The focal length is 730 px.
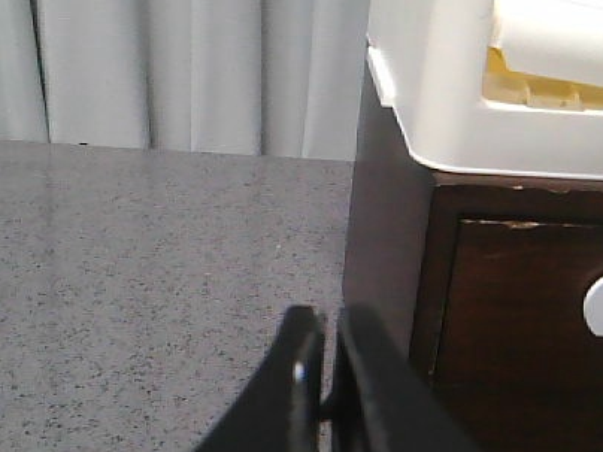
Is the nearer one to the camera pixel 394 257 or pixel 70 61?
pixel 394 257

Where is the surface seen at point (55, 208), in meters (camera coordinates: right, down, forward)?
(-0.223, -0.017, 0.685)

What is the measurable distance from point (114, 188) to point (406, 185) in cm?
45.9

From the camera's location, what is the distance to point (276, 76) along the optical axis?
0.785m

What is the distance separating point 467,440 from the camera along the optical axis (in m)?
0.080

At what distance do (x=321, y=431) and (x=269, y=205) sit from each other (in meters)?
0.624

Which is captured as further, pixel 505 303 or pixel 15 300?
pixel 15 300

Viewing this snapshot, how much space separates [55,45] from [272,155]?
0.253 meters

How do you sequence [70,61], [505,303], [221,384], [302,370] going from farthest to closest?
[70,61] > [221,384] > [505,303] > [302,370]

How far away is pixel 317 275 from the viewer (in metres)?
0.612

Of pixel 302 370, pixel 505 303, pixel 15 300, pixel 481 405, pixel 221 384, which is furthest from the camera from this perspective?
pixel 15 300

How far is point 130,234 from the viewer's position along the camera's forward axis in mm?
651

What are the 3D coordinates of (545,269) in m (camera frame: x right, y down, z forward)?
(0.097, 0.017, 0.293)

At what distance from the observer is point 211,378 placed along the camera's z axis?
495mm

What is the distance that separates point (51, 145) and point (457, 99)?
63.0 centimetres

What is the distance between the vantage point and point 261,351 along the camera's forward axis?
20.54 inches

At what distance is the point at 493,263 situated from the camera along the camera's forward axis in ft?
0.958

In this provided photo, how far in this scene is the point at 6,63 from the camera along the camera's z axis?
769mm

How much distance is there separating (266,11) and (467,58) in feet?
1.701

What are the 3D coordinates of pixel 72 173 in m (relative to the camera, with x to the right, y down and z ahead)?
(-0.229, -0.053, 0.748)

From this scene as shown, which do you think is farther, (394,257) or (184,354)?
(184,354)

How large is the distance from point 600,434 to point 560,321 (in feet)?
0.209

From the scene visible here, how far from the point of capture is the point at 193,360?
0.510 m
